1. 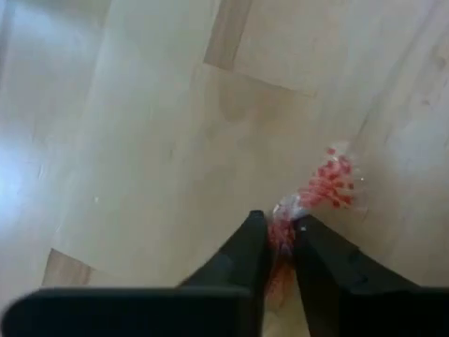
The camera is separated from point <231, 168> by 0.111m.
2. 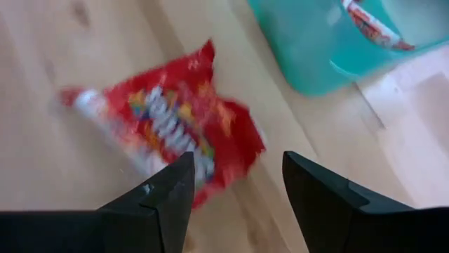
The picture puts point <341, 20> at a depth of 0.095m.
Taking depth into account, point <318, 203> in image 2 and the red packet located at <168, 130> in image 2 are 0.081m apart.
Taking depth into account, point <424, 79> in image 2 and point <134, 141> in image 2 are 0.219m apart.
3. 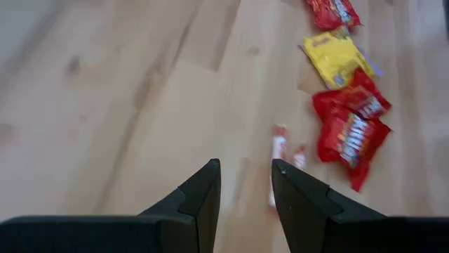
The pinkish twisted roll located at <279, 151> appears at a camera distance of 0.211m.
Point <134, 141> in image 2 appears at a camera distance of 0.119m.
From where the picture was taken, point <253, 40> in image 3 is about 0.261m away.
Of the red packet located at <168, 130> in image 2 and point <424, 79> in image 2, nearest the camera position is the red packet located at <168, 130> in image 2.
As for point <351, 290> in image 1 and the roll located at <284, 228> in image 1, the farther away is the roll located at <284, 228> in image 1.
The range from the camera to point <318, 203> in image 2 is 0.078m.
